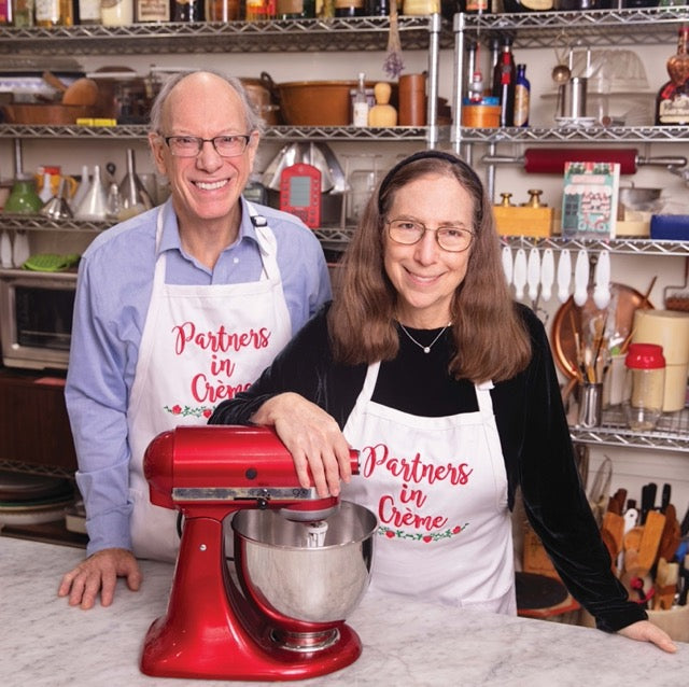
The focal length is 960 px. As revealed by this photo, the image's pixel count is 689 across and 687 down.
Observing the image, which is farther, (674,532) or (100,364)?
(674,532)

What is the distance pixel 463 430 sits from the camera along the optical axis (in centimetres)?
156

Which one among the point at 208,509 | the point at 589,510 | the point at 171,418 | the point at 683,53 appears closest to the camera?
the point at 208,509

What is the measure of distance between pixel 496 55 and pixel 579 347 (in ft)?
2.90

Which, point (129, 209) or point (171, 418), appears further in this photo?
point (129, 209)

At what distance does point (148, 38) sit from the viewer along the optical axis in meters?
3.09

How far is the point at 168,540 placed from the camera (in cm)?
181

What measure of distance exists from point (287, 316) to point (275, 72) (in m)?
1.54

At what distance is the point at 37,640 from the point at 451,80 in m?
2.20

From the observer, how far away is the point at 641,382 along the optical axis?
2.68 m

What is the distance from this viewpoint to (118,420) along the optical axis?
5.72 feet

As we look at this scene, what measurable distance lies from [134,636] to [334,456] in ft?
1.21

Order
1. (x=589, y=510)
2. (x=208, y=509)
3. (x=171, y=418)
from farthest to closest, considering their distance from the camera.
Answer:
(x=171, y=418) > (x=589, y=510) > (x=208, y=509)

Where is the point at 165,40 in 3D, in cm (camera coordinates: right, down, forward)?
(-59, -100, 315)

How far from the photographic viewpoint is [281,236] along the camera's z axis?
1.88 m

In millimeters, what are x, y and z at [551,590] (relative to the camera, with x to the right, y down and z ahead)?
(568, 677, 2627)

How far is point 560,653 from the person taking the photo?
4.05ft

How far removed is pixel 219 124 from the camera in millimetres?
1691

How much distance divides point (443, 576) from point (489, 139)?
1.46 meters

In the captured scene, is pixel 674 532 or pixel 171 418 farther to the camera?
pixel 674 532

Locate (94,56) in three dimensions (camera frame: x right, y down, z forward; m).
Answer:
(-0.88, -1.00, 3.36)

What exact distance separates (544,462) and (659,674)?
0.42 m

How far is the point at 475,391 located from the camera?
158 centimetres
